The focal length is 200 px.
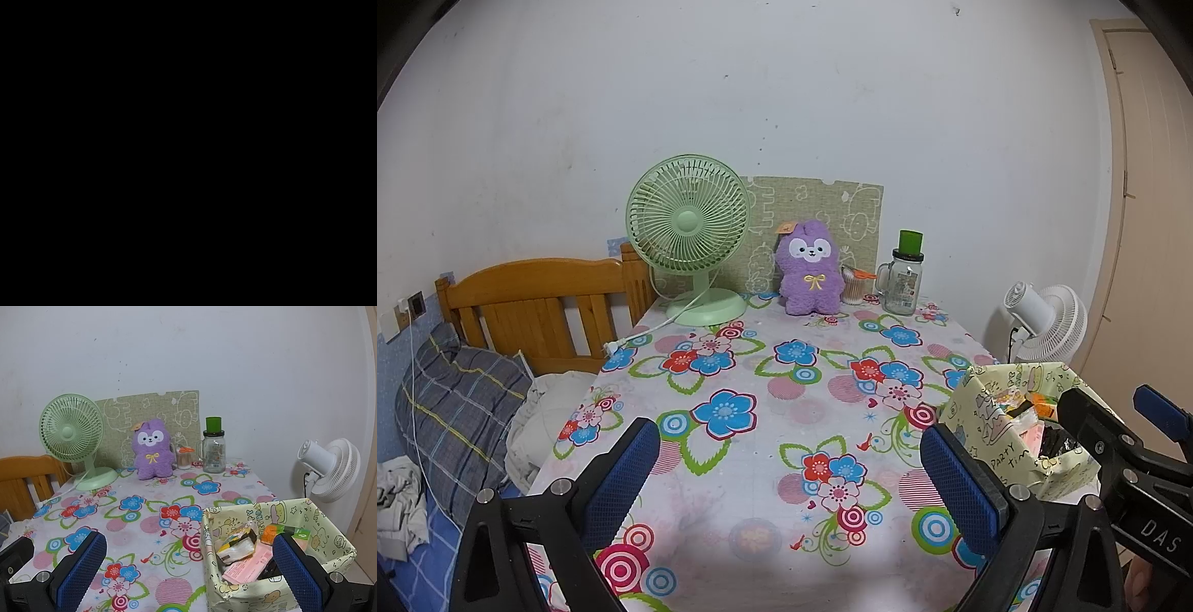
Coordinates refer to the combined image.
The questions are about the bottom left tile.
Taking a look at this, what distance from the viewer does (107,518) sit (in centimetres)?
46.4

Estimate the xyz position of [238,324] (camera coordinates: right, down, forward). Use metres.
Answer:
(0.201, -0.553, 0.665)

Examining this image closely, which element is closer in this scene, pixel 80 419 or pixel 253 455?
pixel 80 419

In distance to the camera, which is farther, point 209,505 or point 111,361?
point 111,361

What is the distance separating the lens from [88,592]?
0.824 ft

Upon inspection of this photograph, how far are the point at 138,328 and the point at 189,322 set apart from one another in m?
0.20

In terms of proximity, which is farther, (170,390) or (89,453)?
(170,390)

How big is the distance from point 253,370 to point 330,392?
17.25 inches

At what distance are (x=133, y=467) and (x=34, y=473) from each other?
0.49 metres

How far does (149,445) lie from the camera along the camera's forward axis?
0.68m

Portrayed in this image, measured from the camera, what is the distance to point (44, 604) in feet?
0.14

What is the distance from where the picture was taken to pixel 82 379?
2.232 feet

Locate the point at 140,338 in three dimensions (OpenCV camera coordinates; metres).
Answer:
(-0.181, -0.469, 0.659)

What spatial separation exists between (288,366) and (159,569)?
880 mm

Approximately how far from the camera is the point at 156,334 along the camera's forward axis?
65.9 cm

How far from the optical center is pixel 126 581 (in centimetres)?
27.9

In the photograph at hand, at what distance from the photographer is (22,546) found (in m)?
0.10
